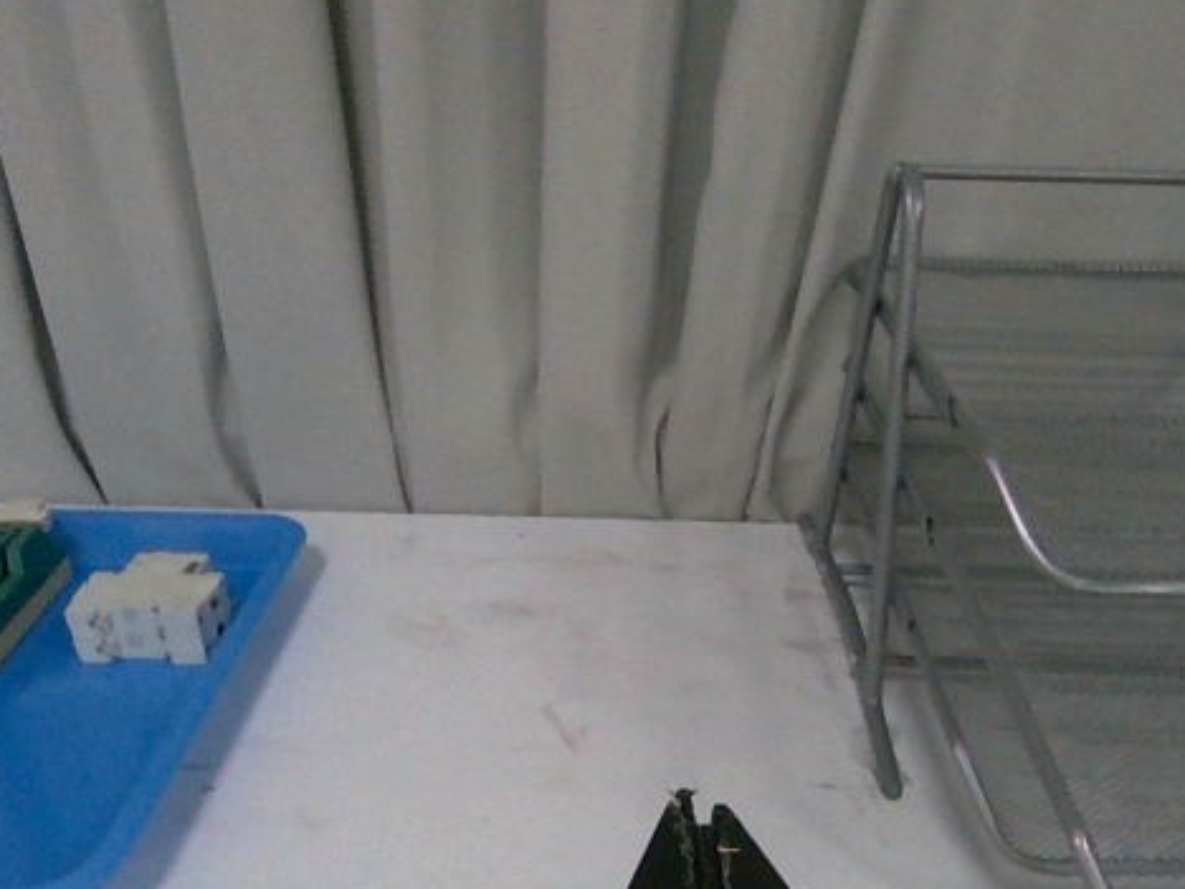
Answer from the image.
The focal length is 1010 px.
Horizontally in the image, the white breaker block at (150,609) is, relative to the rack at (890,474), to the left.
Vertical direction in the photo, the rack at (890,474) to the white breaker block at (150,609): down.
